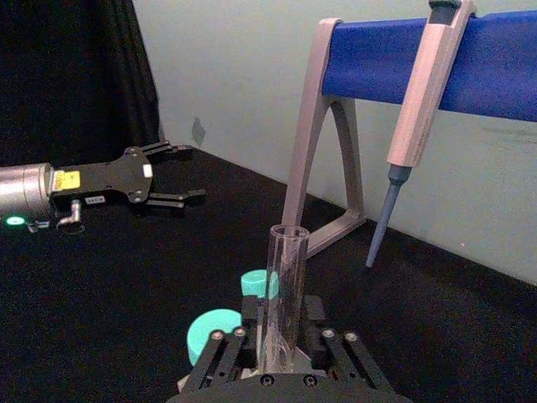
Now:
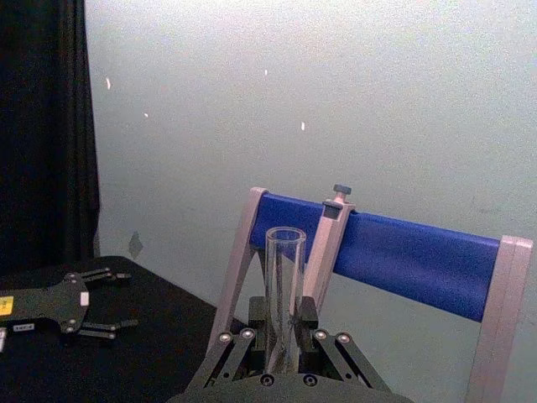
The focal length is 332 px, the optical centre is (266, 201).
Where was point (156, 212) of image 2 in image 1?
[213, 91]
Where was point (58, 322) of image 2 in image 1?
[125, 193]
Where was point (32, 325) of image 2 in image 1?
[102, 197]
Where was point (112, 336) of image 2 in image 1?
[181, 205]
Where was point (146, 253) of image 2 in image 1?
[209, 138]
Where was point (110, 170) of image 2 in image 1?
[158, 52]
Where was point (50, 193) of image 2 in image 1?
[107, 87]
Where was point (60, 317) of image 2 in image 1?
[127, 189]
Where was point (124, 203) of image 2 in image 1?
[179, 87]
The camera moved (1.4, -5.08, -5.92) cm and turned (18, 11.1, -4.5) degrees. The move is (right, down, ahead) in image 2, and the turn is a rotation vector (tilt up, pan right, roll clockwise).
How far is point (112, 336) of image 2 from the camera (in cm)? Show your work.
In image 1: (181, 205)
Lens distortion: small
Corrected for the turn = (181, 205) rotated by (-18, -11.1, 4.5) degrees = (96, 307)
Parallax in y = 307 − 336 = -29 px
Pixels from centre = 307 − 201 = 106 px
Depth = (focal length × move down − pixels from centre × move ahead) / parallax = (332 × (-5.08) − 106 × (-5.92)) / (-29) = (-1686.56 − (-627.52)) / (-29) = -1059.04 / (-29) = 36.5 cm
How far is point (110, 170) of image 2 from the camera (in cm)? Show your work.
In image 1: (158, 52)
Lens distortion: small
Corrected for the turn = (158, 52) rotated by (-18, -11.1, 4.5) degrees = (103, 148)
Parallax in y = 148 − 170 = -22 px
Pixels from centre = 148 − 201 = -53 px
Depth = (focal length × move down − pixels from centre × move ahead) / parallax = (332 × (-5.08) − (-53) × (-5.92)) / (-22) = (-1686.56 − 313.76) / (-22) = -2000.32 / (-22) = 90.9 cm
